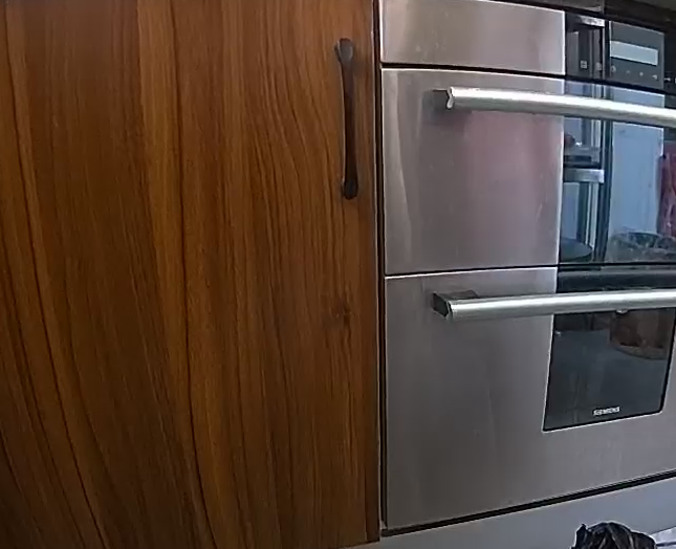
Along the viewing direction, how far away is the point at x=173, y=463?
Answer:
The depth is 25 inches.
How far would I have to move to get from the point at x=498, y=305 to the point at x=97, y=170 in a straight line?
Answer:
About 16 inches.
What's the distance from my viewpoint to the point at x=195, y=448?
Answer:
The camera is 25 inches from the point at x=195, y=448.
